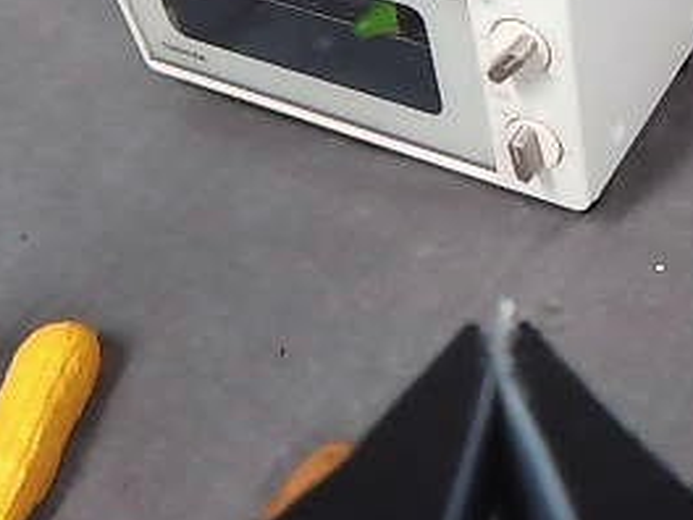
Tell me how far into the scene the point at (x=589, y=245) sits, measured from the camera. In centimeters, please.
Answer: Approximately 72.1 cm.
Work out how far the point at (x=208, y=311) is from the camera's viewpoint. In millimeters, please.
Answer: I'd say 751 mm.
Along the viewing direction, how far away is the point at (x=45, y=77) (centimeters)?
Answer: 92.7 cm or so.
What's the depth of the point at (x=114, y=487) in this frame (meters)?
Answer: It's 0.688 m away.
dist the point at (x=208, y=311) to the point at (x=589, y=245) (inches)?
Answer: Roughly 9.3 in in a straight line.
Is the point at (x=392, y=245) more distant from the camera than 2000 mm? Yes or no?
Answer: No.
